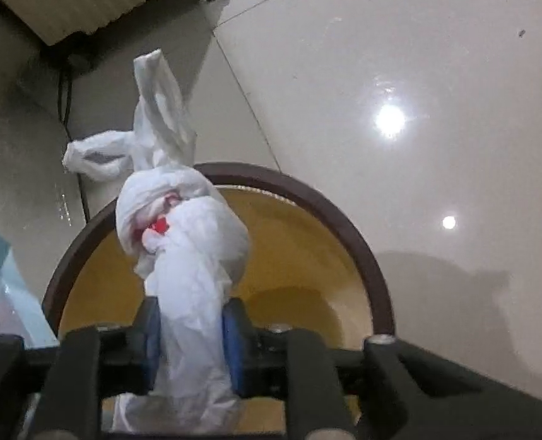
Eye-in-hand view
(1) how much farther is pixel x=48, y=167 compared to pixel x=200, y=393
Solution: 46.5 cm
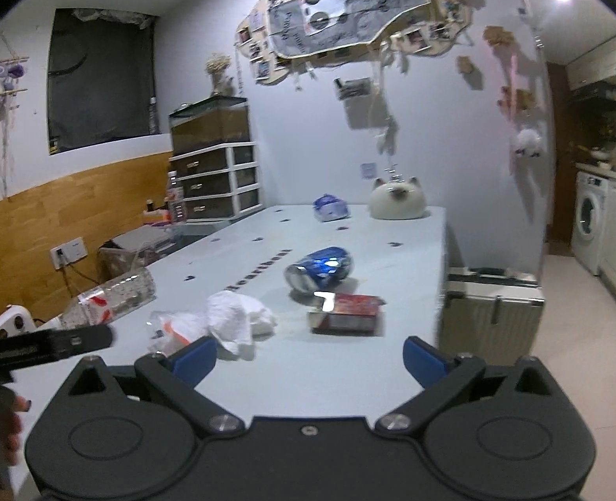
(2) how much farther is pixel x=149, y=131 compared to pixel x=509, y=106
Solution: 63.2 cm
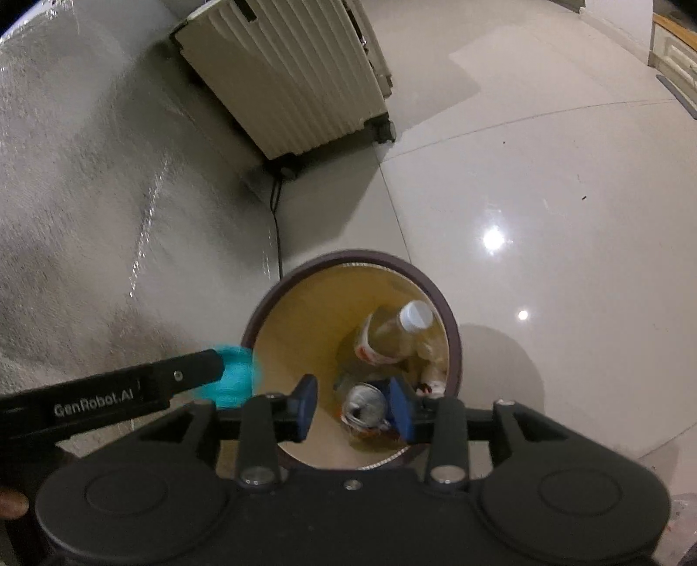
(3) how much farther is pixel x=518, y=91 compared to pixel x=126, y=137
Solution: 36.3 cm
